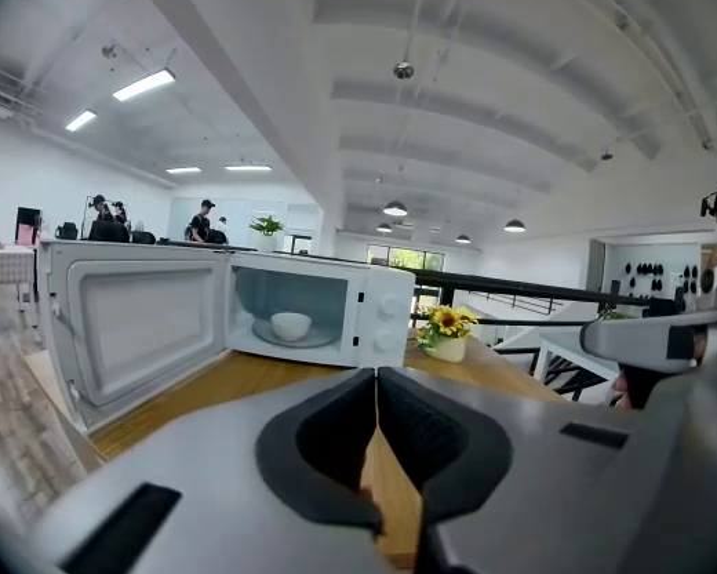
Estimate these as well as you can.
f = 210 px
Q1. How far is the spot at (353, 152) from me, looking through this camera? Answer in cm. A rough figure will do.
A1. 412 centimetres

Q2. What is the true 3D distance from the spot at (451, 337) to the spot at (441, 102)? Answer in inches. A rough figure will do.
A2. 152 inches

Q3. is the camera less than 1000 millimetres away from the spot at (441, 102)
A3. nope

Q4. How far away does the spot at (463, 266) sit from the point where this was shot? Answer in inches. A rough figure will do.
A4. 250 inches

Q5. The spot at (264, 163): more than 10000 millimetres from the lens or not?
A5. nope

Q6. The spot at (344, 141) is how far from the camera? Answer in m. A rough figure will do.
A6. 3.91 metres

